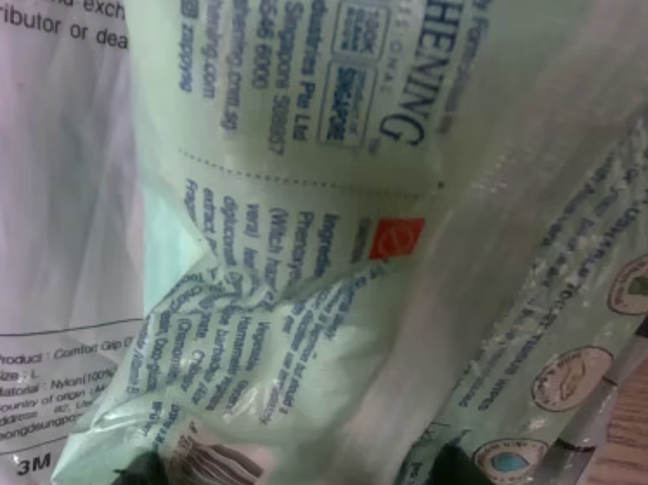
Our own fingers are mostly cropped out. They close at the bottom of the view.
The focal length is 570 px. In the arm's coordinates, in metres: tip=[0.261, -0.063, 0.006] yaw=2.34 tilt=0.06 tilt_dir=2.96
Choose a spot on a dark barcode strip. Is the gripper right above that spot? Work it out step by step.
Dark barcode strip: pixel (219, 475)
Spot straight below the gripper: (309, 483)
Offset right in the image ≈ -0.014 m
Offset up in the image ≈ 0.010 m
Image right, in the arm's axes = (cos(yaw), sin(yaw)) = (cos(2.34), sin(2.34)) = (-0.696, 0.718)
Image up, in the arm's axes = (-sin(yaw), cos(yaw)) = (-0.718, -0.696)
Move = offset right * image right + offset up * image up = -0.014 * (-0.696, 0.718) + 0.010 * (-0.718, -0.696) = (0.003, -0.017) m
Target = tip + move = (0.261, -0.063) + (0.003, -0.017) = (0.264, -0.080) m
Length of the move = sqrt(0.003^2 + (-0.017)^2) = 0.017 m
Lined up (within 0.02 m)? 0.017 < 0.02, so yes
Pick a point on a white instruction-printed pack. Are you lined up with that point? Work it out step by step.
White instruction-printed pack: pixel (307, 212)
Spot straight below the gripper: (309, 483)
Offset right in the image ≈ -0.001 m
Offset up in the image ≈ 0.051 m
Image right, in the arm's axes = (cos(yaw), sin(yaw)) = (cos(2.34), sin(2.34)) = (-0.696, 0.718)
Image up, in the arm's axes = (-sin(yaw), cos(yaw)) = (-0.718, -0.696)
Move = offset right * image right + offset up * image up = -0.001 * (-0.696, 0.718) + 0.051 * (-0.718, -0.696) = (-0.036, -0.036) m
Target = tip + move = (0.261, -0.063) + (-0.036, -0.036) = (0.225, -0.099) m
Length of the move = sqrt((-0.036)^2 + (-0.036)^2) = 0.051 m
Lined up (within 0.02 m)? 0.051 >= 0.02, so no
